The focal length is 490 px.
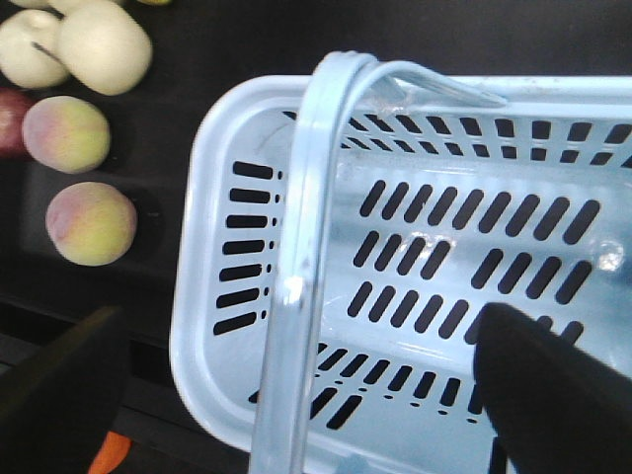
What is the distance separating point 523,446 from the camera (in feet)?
0.313

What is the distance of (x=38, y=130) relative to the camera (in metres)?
0.468

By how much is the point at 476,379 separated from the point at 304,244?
5.7 cm

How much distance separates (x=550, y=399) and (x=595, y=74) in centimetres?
31.7

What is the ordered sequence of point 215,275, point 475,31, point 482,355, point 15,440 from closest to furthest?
point 15,440, point 482,355, point 215,275, point 475,31

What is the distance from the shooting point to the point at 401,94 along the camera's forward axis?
0.734ft

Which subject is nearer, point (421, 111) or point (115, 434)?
point (421, 111)

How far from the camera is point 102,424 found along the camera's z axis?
10.4 centimetres

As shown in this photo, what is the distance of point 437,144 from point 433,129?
0.037 m

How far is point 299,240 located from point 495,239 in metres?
0.249

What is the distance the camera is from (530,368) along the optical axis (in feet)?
0.307

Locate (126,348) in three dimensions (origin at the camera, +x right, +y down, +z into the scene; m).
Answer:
(-0.042, 0.030, 0.114)

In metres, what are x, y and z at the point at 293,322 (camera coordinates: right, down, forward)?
(-0.004, 0.031, 0.143)

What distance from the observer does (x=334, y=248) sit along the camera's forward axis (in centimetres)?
40.1

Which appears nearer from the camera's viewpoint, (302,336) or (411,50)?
(302,336)

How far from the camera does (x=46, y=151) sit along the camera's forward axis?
0.470 meters

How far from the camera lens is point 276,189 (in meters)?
0.338

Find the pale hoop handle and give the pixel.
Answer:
(297, 248)
